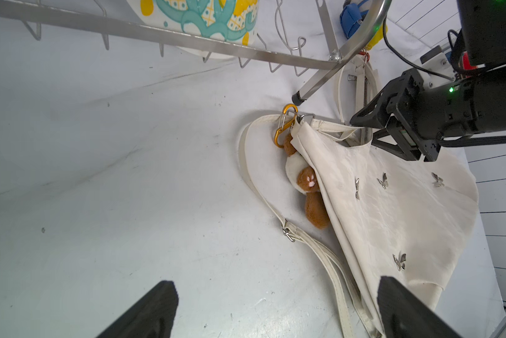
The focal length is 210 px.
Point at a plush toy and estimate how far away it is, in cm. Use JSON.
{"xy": [300, 172], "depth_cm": 23.3}
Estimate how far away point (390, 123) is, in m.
0.236
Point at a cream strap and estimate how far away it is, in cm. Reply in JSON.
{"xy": [296, 234], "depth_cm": 24.5}
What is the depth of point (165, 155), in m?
0.189
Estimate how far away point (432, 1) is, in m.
0.498
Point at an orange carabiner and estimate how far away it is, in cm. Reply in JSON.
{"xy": [282, 126], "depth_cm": 25.3}
